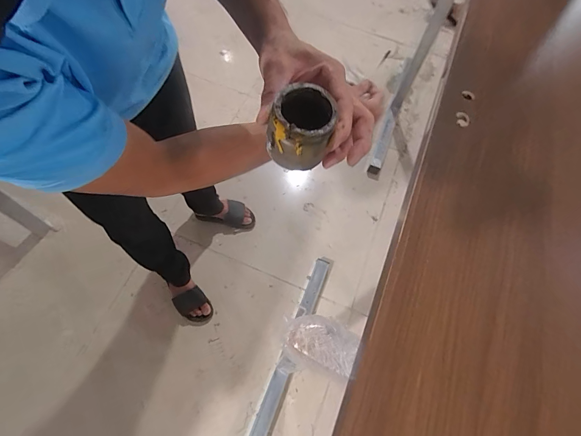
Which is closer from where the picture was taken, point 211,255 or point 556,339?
point 556,339

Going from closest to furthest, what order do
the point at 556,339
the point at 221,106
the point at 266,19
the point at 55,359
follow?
the point at 266,19, the point at 556,339, the point at 55,359, the point at 221,106

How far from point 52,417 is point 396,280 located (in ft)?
4.080

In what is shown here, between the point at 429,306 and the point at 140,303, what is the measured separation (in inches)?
43.29

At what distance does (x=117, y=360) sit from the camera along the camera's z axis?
3.705ft

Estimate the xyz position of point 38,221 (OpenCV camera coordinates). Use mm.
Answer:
(-983, 14, 1268)

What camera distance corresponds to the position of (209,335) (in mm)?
1171

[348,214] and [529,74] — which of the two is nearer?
[529,74]

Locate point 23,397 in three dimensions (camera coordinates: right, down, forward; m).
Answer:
(-0.890, 0.598, 1.083)

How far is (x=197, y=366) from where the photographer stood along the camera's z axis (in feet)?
3.681

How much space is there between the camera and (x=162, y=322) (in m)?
1.185

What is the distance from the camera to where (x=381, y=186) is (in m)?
1.528

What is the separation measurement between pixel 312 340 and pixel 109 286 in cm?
108.5

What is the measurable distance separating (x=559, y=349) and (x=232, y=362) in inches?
38.26

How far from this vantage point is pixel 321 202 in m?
1.428

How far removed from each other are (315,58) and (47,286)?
4.607 ft

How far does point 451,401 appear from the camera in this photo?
0.373 metres

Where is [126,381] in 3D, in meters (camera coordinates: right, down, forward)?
(-0.554, 0.551, 1.098)

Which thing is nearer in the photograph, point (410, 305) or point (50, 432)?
point (410, 305)

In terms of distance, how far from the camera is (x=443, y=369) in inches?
15.20

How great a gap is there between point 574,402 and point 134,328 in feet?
3.979

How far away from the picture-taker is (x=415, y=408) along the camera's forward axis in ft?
1.196

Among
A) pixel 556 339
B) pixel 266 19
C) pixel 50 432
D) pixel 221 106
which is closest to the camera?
pixel 266 19
